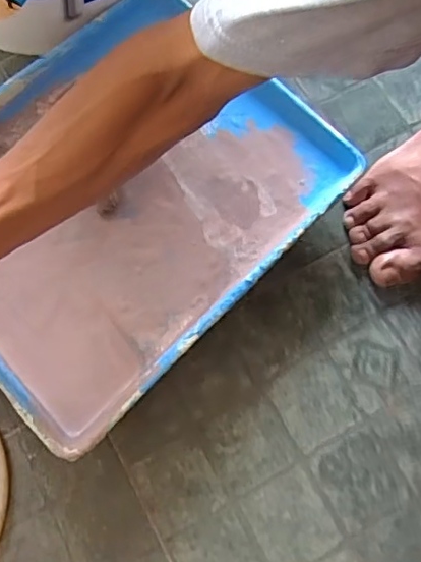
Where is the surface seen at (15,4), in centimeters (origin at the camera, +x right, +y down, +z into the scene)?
(-17.3, -24.8, 46.3)

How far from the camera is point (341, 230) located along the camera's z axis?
0.580 m

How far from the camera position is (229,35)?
27.9 cm

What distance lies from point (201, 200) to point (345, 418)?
0.224 metres

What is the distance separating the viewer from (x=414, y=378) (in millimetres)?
571

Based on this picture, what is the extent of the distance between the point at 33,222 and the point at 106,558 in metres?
0.294

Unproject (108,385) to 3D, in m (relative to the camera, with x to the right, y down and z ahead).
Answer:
(-0.089, 0.085, 0.495)

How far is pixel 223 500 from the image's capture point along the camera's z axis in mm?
521

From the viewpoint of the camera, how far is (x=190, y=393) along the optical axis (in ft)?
1.749

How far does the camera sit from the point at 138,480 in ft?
1.680

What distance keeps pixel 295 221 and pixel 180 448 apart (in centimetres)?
22.0

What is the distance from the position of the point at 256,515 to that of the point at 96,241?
0.262 m

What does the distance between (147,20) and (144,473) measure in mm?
416

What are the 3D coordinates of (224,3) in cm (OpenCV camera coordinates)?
(0.7, -14.1, 28.1)

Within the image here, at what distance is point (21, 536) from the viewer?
1.597ft

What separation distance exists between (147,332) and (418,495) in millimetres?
256

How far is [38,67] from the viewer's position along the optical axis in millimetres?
480

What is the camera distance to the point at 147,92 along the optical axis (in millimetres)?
327
